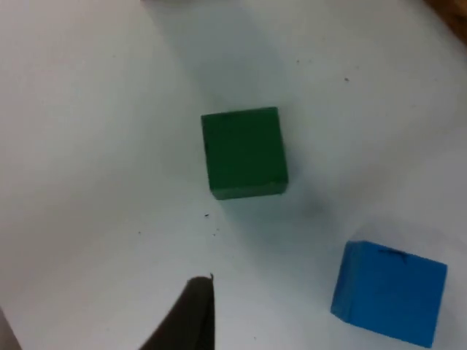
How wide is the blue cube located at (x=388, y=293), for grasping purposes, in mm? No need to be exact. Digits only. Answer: 64
